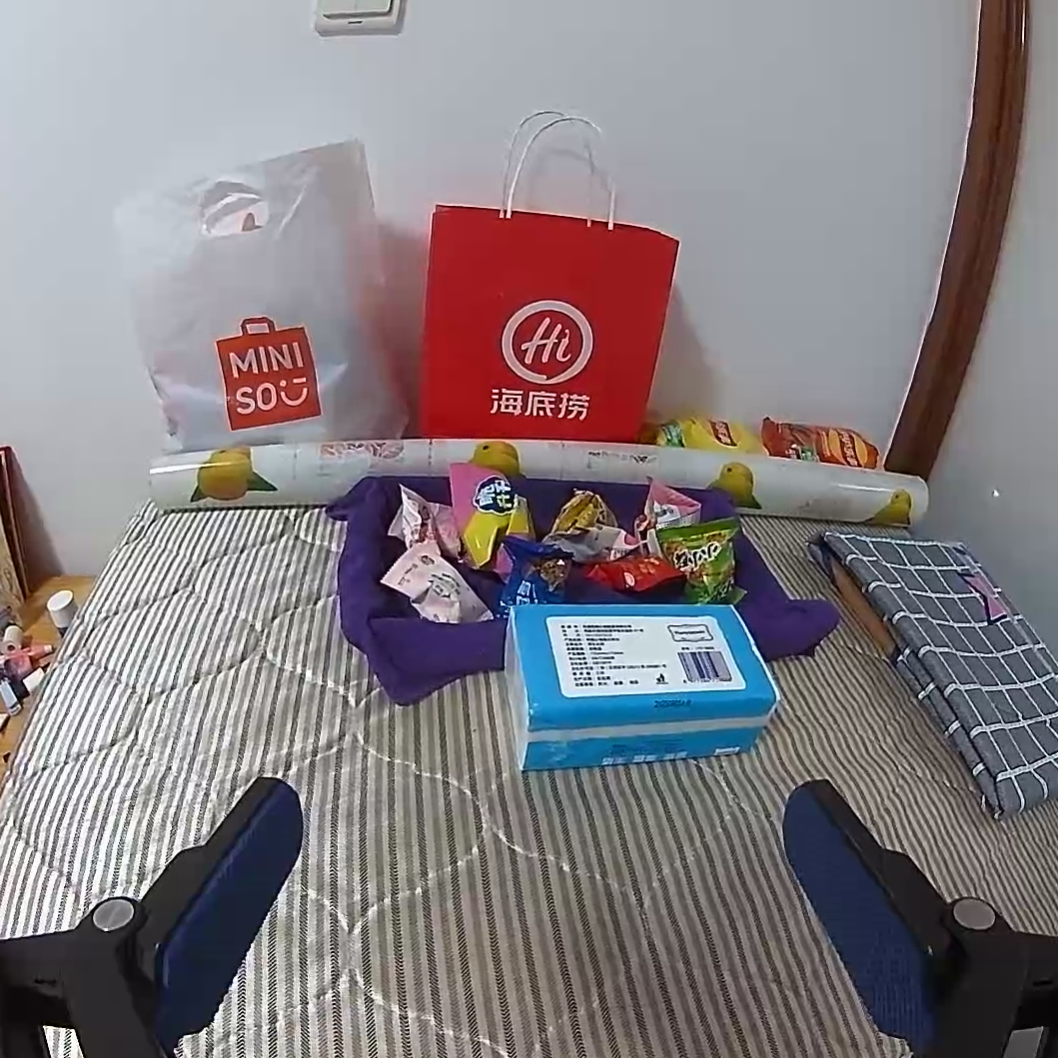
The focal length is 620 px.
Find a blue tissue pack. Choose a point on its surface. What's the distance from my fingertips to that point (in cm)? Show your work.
Where the fingertips would meet: at (542, 773), depth ≈ 13.1 cm
Blue tissue pack: at (605, 683), depth ≈ 33.7 cm
Forward = object depth - fingertip depth = 33.7 - 13.1 = 20.6 cm
Right of the fingertips ≈ 3.5 cm
Down from the fingertips ≈ 0.4 cm
Total distance = √(forward² + right² + down²) = √(20.6² + 3.5² + 0.4²) = 20.9 cm
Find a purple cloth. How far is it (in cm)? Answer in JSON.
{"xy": [417, 656], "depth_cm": 38.2}
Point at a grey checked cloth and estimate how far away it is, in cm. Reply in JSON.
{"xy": [978, 665], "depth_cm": 44.7}
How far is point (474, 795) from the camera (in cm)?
33.7
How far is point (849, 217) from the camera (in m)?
0.58
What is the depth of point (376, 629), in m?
0.38
